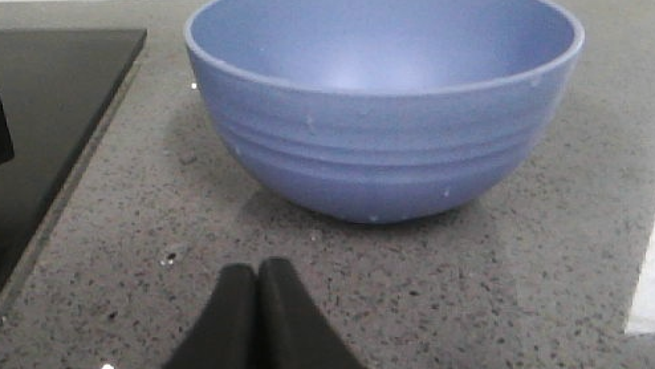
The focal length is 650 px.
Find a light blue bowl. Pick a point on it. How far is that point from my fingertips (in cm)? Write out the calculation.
Where the fingertips would meet: at (267, 308), depth ≈ 11.7 cm
Light blue bowl: at (378, 96), depth ≈ 18.8 cm
Ahead = object depth - fingertip depth = 18.8 - 11.7 = 7.1 cm
Right of the fingertips ≈ 3.3 cm
Down from the fingertips ≈ -4.2 cm
Total distance = √(ahead² + right² + down²) = √(7.1² + 3.3² + (-4.2)²) = 8.9 cm
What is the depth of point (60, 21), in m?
0.516
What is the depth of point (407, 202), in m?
0.220
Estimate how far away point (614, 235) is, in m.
0.247
